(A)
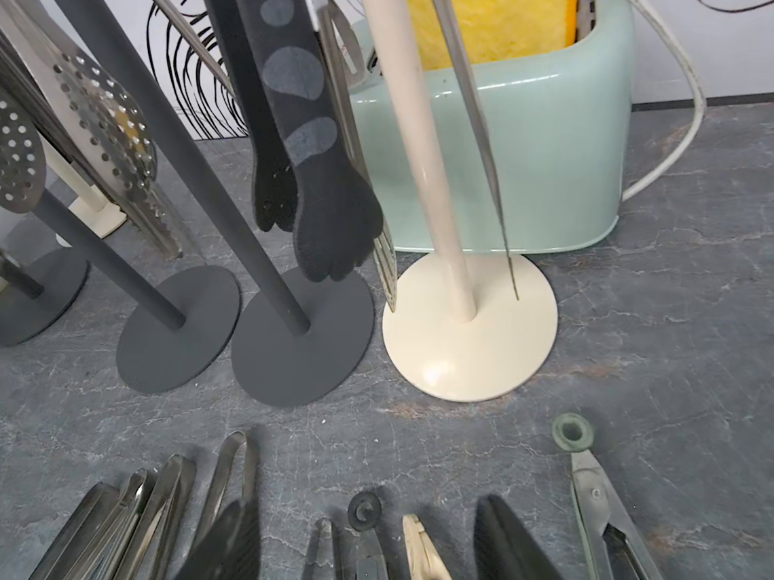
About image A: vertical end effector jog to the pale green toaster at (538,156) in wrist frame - up: 1 cm
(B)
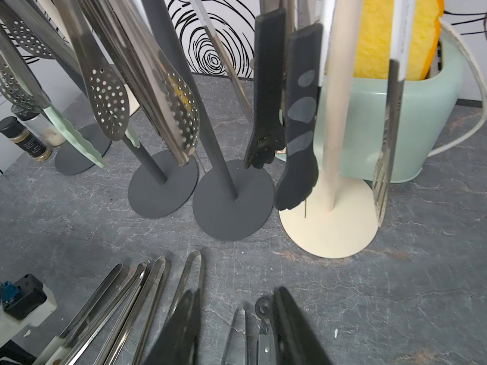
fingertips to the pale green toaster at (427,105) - right: 20 cm, up: 2 cm, forward: 19 cm
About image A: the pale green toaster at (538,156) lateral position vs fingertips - right: 11 cm
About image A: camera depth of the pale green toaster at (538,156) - 31 cm
